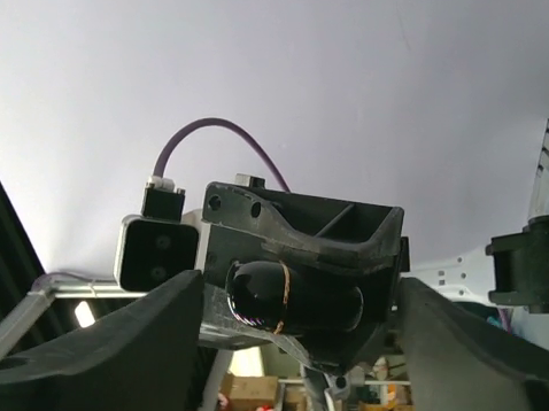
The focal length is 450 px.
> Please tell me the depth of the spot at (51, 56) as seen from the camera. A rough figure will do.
70 centimeters
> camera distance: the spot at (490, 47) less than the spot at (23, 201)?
Yep
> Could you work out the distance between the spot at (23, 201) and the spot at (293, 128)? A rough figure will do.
52 centimeters
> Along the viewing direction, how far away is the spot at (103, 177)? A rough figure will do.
80 centimeters
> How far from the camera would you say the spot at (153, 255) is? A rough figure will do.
26 centimeters
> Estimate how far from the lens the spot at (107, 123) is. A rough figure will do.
75 centimeters
